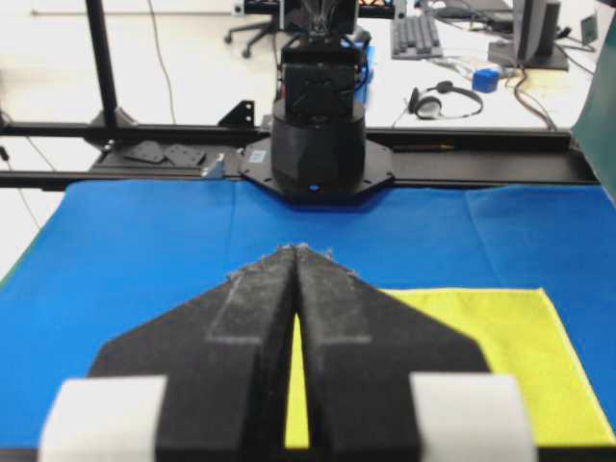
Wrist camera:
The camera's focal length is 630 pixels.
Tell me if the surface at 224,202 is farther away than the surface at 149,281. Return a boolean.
True
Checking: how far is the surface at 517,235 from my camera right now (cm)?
55.1cm.
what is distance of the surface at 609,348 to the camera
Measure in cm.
43.4cm.
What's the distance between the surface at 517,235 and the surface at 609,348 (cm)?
14.4cm.
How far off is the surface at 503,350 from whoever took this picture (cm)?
43.5cm.
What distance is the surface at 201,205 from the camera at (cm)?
59.9cm.
